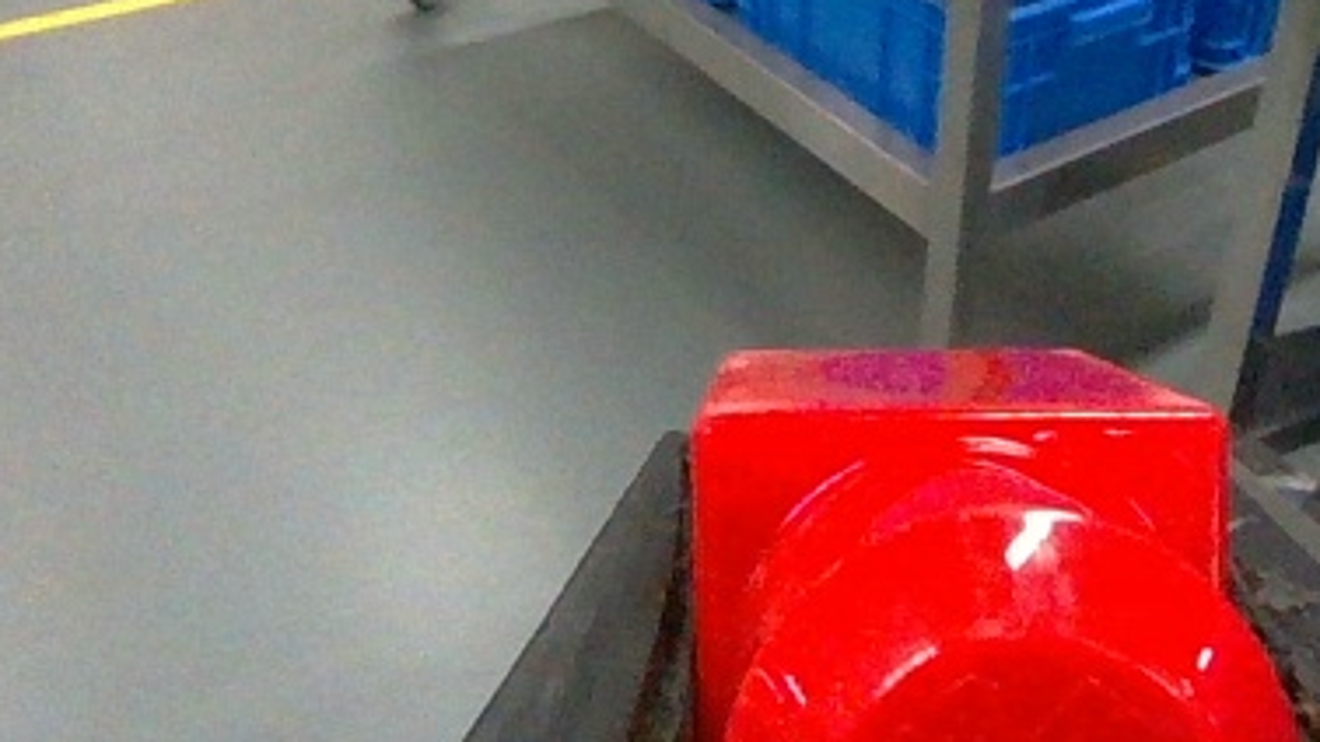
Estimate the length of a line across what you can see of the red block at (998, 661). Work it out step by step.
Actual span ≈ 3.1 cm
Opposite edges: (698, 661), (1269, 661)
Span in the image = 1269 − 698 = 571 px
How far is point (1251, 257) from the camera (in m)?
1.100
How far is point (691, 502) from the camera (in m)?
0.081
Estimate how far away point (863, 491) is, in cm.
8.1
